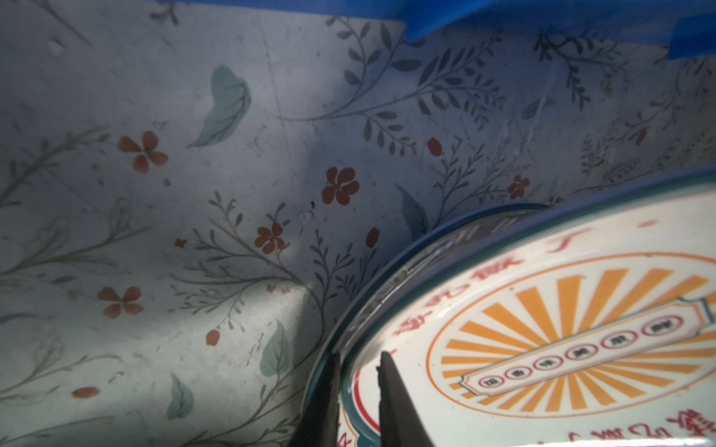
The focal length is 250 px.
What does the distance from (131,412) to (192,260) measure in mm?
74

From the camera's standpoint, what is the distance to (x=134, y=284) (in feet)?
0.310

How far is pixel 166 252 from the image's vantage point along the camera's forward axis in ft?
0.311

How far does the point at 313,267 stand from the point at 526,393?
0.130m

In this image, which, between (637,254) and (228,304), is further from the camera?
(228,304)

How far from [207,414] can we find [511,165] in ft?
0.644

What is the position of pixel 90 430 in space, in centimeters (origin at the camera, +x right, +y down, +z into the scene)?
(-11.4, 8.2, 10.7)

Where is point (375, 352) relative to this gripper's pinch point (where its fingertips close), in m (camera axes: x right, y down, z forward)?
(0.007, -0.006, 0.001)

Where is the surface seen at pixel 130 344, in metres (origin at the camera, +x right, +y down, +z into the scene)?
(-0.092, 0.045, 0.101)

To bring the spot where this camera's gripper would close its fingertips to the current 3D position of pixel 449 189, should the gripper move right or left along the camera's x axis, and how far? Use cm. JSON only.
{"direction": "right", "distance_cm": 4.7}

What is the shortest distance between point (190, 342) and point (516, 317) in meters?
0.137

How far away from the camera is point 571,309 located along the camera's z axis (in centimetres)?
9.5

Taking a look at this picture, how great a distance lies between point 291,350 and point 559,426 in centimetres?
16.4

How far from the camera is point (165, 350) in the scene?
10.7 cm

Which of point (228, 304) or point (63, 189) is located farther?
point (228, 304)

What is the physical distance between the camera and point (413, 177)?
11.9cm

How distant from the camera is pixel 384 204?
119 millimetres

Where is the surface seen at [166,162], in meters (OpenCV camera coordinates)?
(-0.065, -0.019, 0.086)

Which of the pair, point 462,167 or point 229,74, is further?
point 462,167

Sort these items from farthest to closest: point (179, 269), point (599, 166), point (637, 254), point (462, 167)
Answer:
point (599, 166)
point (462, 167)
point (179, 269)
point (637, 254)

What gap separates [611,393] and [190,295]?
206 mm

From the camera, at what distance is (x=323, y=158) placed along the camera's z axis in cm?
10.2

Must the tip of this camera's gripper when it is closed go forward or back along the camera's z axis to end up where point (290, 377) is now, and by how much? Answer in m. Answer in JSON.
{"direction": "forward", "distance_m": 0.039}

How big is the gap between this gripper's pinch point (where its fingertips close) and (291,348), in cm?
4.8

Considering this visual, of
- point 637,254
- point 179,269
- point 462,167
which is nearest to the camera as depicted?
point 637,254

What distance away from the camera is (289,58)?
0.088 metres

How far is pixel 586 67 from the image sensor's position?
131 millimetres
